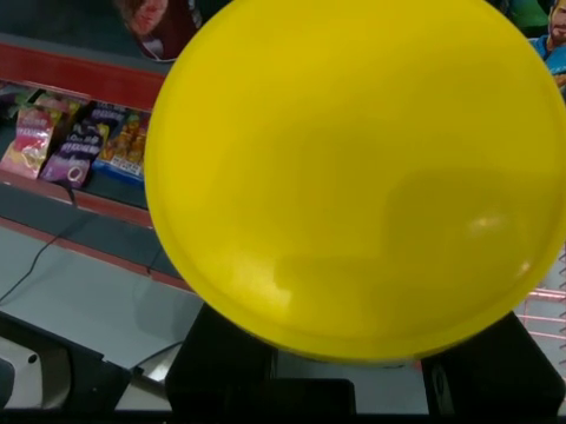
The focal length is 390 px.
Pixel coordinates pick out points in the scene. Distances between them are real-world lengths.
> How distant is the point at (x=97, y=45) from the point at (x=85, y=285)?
110.3 centimeters.
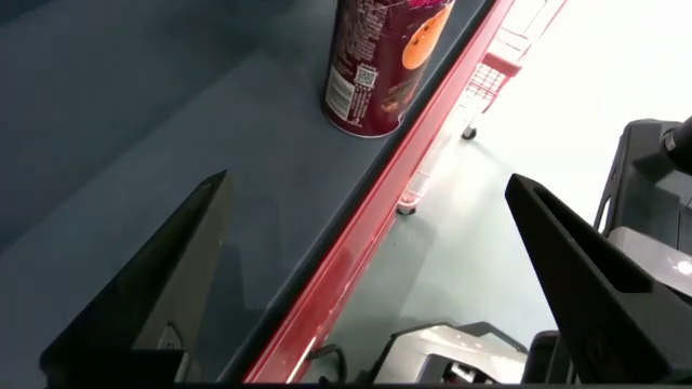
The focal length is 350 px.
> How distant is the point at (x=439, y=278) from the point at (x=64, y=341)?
128.0 centimeters.
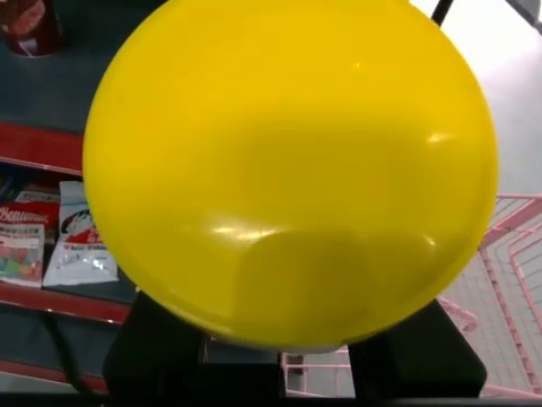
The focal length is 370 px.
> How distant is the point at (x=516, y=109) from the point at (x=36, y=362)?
275.9 centimeters.
